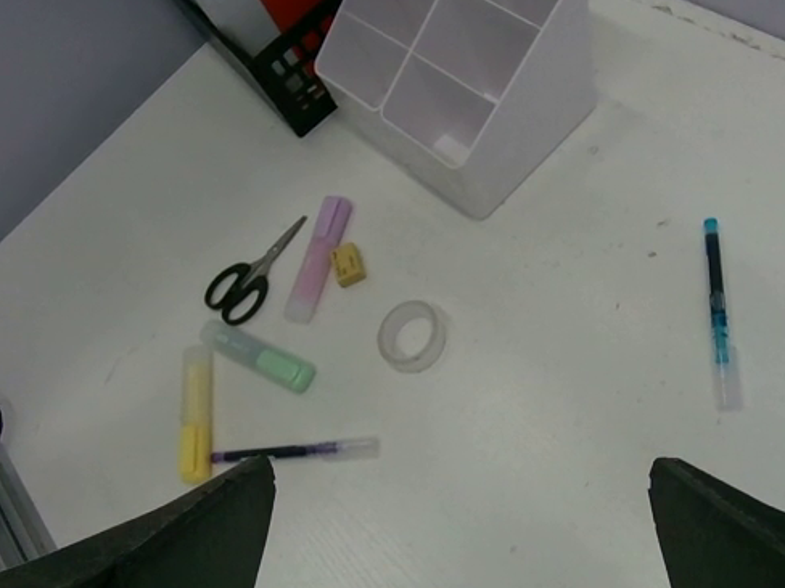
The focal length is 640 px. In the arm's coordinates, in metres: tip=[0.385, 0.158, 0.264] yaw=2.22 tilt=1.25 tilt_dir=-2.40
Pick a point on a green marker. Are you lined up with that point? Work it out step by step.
Green marker: at (287, 370)
Going straight down, the gripper lands at: (586, 576)
Offset right in the image ≈ -0.217 m
Offset up in the image ≈ 0.160 m
Image right, in the arm's axes = (cos(yaw), sin(yaw)) = (cos(2.22), sin(2.22)) = (-0.605, 0.797)
Image up, in the arm's axes = (-sin(yaw), cos(yaw)) = (-0.797, -0.605)
Move = offset right × image right + offset up × image up = -0.217 × (-0.605, 0.797) + 0.160 × (-0.797, -0.605) = (0.004, -0.270) m
Goal = tip + move = (0.385, 0.158) + (0.004, -0.270) = (0.389, -0.112) m
Distance to move = √(0.004² + (-0.270)²) = 0.270 m
Lined up (within 0.02 m)? 0.270 ≥ 0.02, so no
